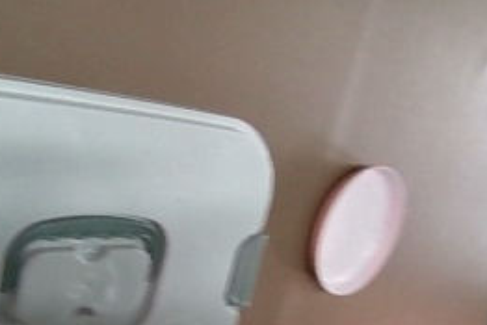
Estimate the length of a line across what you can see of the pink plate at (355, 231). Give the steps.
True size ~ 18.9 cm
Opposite edges: (325, 292), (388, 167)
Size in pixels = sqrt((388 - 325)**2 + (292 - 167)**2) = 140 px
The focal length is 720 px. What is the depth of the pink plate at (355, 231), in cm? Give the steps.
Depth = focal length * true size / size in pixels = 720 * 18.9 / 140 = 97.2 cm
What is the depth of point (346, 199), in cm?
92.9
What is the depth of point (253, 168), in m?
0.55
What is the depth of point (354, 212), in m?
0.96
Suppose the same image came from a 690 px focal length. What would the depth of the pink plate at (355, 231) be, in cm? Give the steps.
Depth = focal length * true size / size in pixels = 690 * 18.9 / 140 = 93.1 cm
